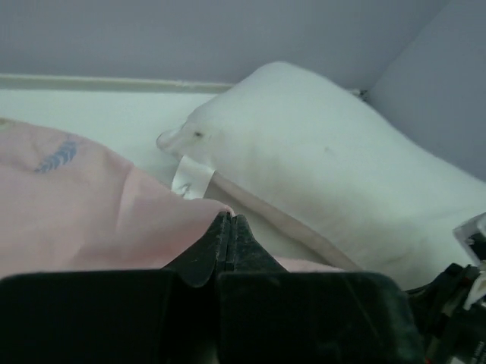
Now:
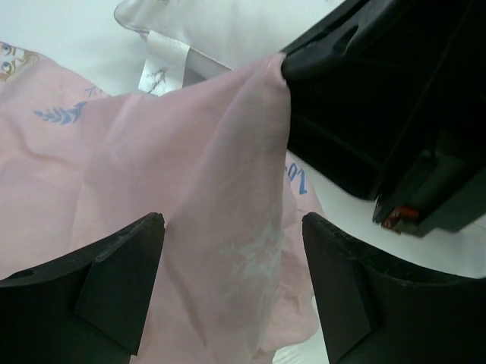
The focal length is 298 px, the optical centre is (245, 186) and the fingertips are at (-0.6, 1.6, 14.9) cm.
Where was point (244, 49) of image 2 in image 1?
[258, 179]
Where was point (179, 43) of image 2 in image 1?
[206, 167]
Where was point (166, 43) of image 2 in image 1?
[195, 167]
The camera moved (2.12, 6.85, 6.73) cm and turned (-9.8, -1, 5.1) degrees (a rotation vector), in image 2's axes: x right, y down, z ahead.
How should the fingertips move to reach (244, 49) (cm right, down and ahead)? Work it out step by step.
Match in image 1: (258, 179)
Lens distortion: small
With the camera's turn undone = (258, 179) rotated by (9.8, 1, -5.1) degrees = (261, 126)
Shift in y = 126 − 49 = 77 px
Pixels from centre = 126 − 186 = -60 px
Depth = (focal length × move down − pixels from centre × move ahead) / shift = (298 × 6.85 − (-60) × 6.73) / 77 = (2041.3 − (-403.8)) / 77 = 2445.1 / 77 = 31.8 cm
Right of the camera ≈ 0.0 cm
Down from the camera ≈ -14.7 cm
From the fingertips = (right, down, depth) − fingertips = (0.0, -14.7, 31.8) − (-0.6, 1.6, 14.9) = (0.6, -16.3, 16.9) cm
If I closed now, would that point be between the fingertips? no
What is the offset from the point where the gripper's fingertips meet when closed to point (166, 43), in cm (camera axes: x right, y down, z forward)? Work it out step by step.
Match in image 1: (195, 167)
Lens distortion: small
With the camera's turn undone = (195, 167) rotated by (9.8, 1, -5.1) degrees = (195, 119)
Shift in y = 119 − 43 = 76 px
Pixels from centre = 119 − 186 = -67 px
Depth = (focal length × move down − pixels from centre × move ahead) / shift = (298 × 6.85 − (-67) × 6.73) / 76 = (2041.3 − (-450.91)) / 76 = 2492.21 / 76 = 32.8 cm
Right of the camera ≈ -8.7 cm
Down from the camera ≈ -15.9 cm
From the fingertips = (right, down, depth) − fingertips = (-8.7, -15.9, 32.8) − (-0.6, 1.6, 14.9) = (-8.1, -17.5, 17.9) cm
If I closed now, would that point be between the fingertips? no
